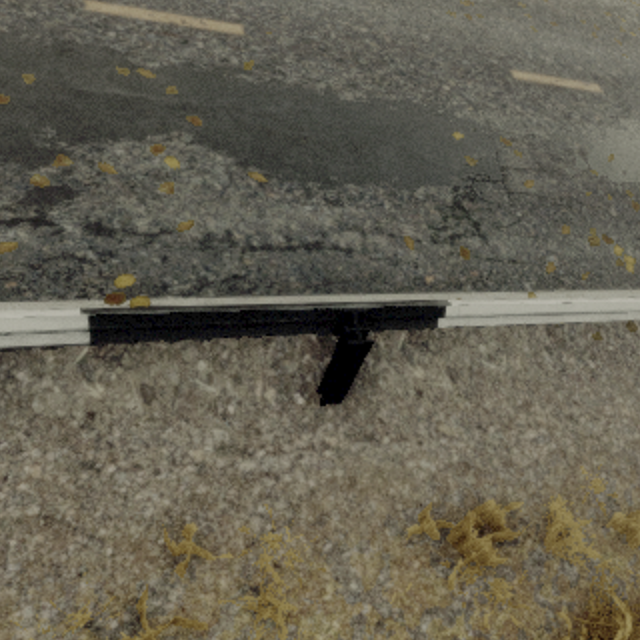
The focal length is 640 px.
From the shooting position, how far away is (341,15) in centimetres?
815

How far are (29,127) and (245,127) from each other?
5.95 feet

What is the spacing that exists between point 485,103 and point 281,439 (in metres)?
5.19

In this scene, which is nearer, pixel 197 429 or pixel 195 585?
pixel 195 585

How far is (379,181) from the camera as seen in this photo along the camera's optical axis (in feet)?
21.7

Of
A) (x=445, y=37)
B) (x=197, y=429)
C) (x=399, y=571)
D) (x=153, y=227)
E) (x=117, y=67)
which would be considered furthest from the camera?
(x=445, y=37)

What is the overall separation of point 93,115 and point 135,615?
423cm

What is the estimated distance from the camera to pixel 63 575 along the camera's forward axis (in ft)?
13.9

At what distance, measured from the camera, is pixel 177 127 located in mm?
6329

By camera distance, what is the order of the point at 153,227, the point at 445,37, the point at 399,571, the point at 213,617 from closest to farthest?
the point at 213,617, the point at 399,571, the point at 153,227, the point at 445,37

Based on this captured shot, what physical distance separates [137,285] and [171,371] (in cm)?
75

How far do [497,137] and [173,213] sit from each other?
3992mm

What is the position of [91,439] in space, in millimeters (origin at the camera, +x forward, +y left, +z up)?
(4739, 1518, -825)

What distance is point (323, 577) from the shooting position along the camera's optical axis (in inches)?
176

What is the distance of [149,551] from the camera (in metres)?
4.38

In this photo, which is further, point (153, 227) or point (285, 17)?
point (285, 17)

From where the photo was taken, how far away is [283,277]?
18.7 ft

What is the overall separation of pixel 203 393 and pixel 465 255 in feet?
9.51

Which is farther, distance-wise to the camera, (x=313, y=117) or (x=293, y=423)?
(x=313, y=117)

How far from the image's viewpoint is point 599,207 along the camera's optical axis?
23.9ft

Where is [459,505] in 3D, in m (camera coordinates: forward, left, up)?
(4.97, -1.13, -1.48)

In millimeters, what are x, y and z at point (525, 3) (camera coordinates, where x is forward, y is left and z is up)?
(9853, -3288, 5041)

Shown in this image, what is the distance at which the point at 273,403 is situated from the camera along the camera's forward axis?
5.16 m
